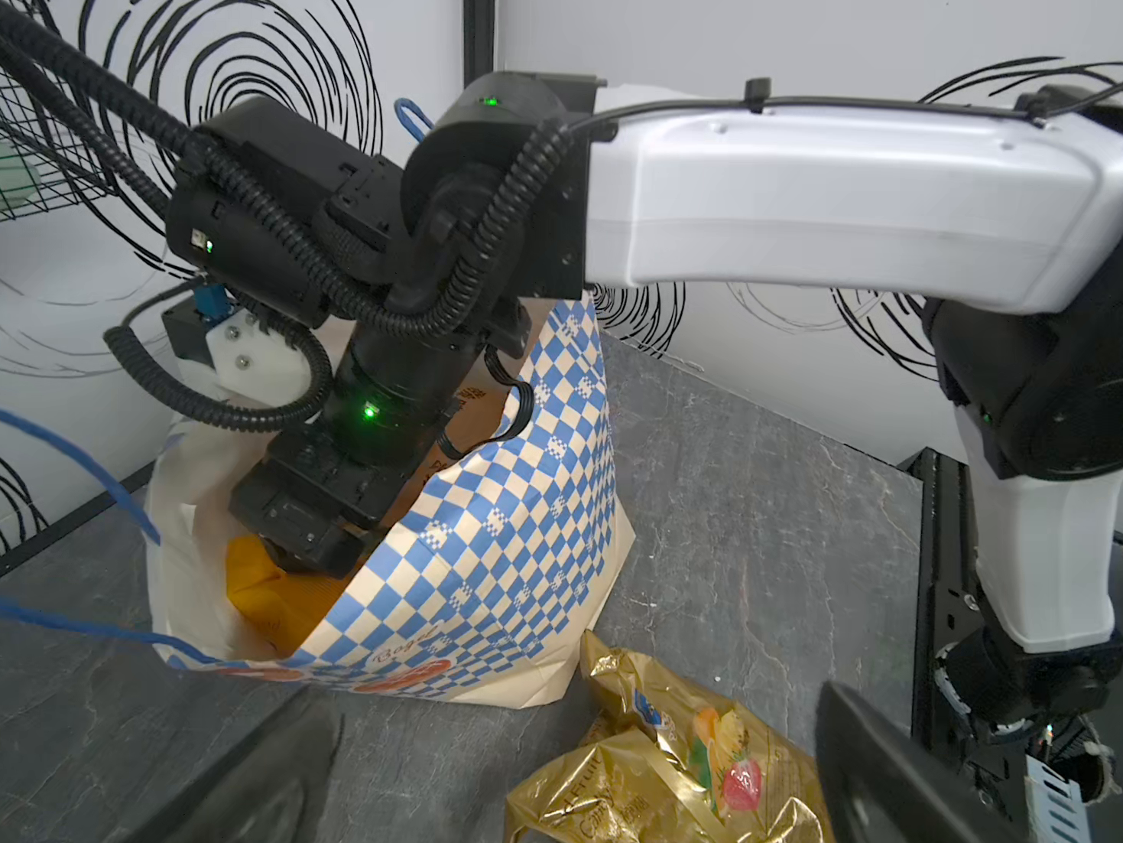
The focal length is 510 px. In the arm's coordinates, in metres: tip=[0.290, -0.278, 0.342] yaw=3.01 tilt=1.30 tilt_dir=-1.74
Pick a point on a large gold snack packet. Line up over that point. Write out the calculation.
Large gold snack packet: pixel (681, 782)
Going straight down, the gripper lands: below the image
Error right in the image ≈ 0.095 m
Error up in the image ≈ 0.053 m
Image right, in the arm's axes = (cos(yaw), sin(yaw)) = (cos(3.01), sin(3.01)) = (-0.991, 0.131)
Image up, in the arm's axes = (-sin(yaw), cos(yaw)) = (-0.131, -0.991)
Move = error right · image right + error up · image up = 0.095 · (-0.991, 0.131) + 0.053 · (-0.131, -0.991) = (-0.101, -0.040) m
Goal = tip + move = (0.290, -0.278) + (-0.101, -0.040) = (0.189, -0.318) m
Length of the move = √((-0.101)² + (-0.040)²) = 0.109 m
Lined up before the move (within 0.02 m)? 0.109 ≥ 0.02, so no
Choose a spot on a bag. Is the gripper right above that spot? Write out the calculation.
Bag: pixel (462, 617)
Going straight down, the gripper lands: below the image
Error right in the image ≈ -0.037 m
Error up in the image ≈ 0.088 m
Image right, in the arm's axes = (cos(yaw), sin(yaw)) = (cos(3.01), sin(3.01)) = (-0.991, 0.131)
Image up, in the arm's axes = (-sin(yaw), cos(yaw)) = (-0.131, -0.991)
Move = error right · image right + error up · image up = -0.037 · (-0.991, 0.131) + 0.088 · (-0.131, -0.991) = (0.025, -0.092) m
Goal = tip + move = (0.290, -0.278) + (0.025, -0.092) = (0.315, -0.370) m
Length of the move = √(0.025² + (-0.092)²) = 0.095 m
Lined up (within 0.02 m)? 0.095 ≥ 0.02, so no
